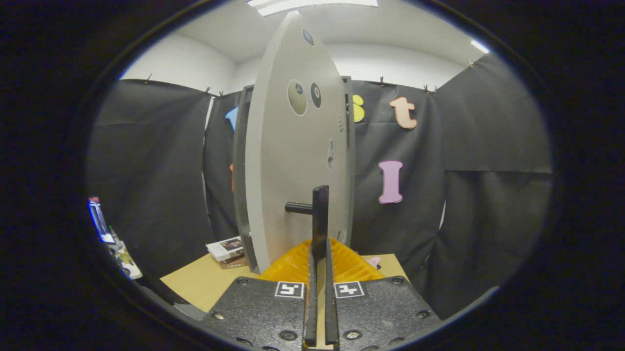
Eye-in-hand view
I need to know which of the spot at <182, 142> and the spot at <358, 78> is farther from the camera.
spot at <358, 78>
I need to know which of the spot at <426, 237> and the spot at <205, 149> is farther from the camera.
spot at <205, 149>
In this picture, how far from the camera is the spot at <403, 231>, in meters?
0.961
distance from the spot at <182, 142> to the spot at <205, 149>, in meters?
0.233
Compute the depth of the spot at <389, 135> in camera coordinates. [meters]
0.929
I want to know how far the spot at <403, 231> is from the spot at <416, 281>. [meters]
0.603
